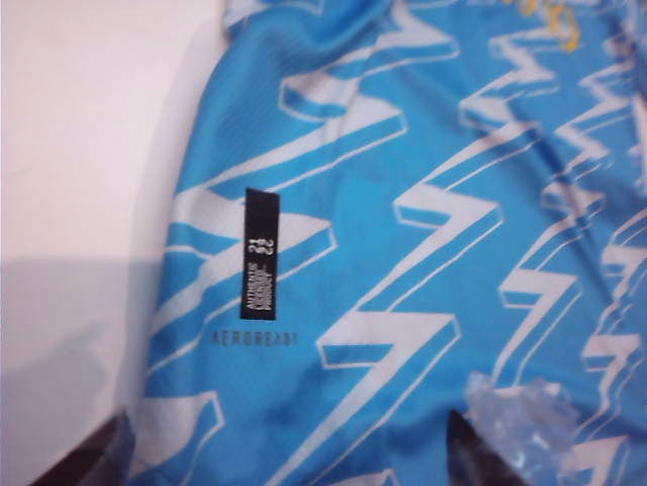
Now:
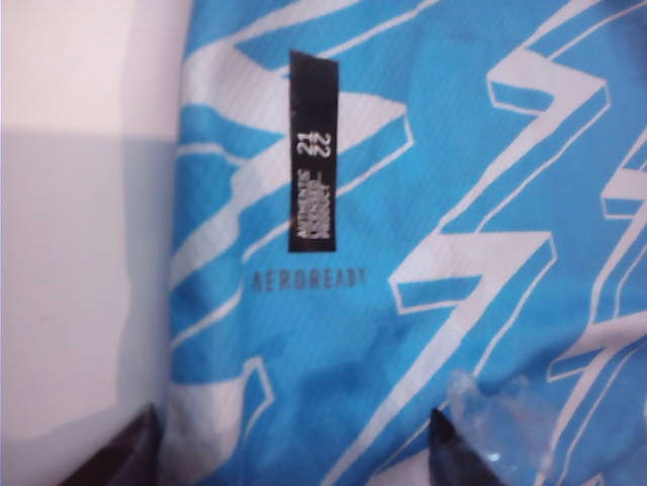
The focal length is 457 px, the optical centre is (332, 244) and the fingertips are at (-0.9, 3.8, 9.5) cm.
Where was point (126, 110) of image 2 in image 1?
[135, 229]
